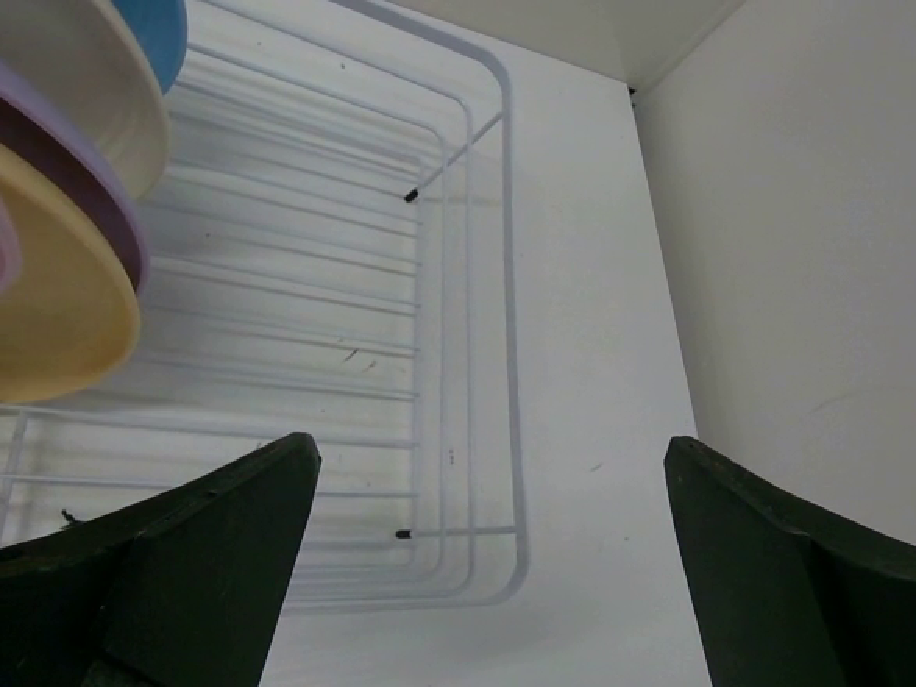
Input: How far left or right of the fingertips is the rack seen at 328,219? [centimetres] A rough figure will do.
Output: 12 cm to the left
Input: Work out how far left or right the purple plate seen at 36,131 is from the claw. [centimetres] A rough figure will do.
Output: 13 cm to the left
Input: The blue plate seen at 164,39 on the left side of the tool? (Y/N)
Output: Y
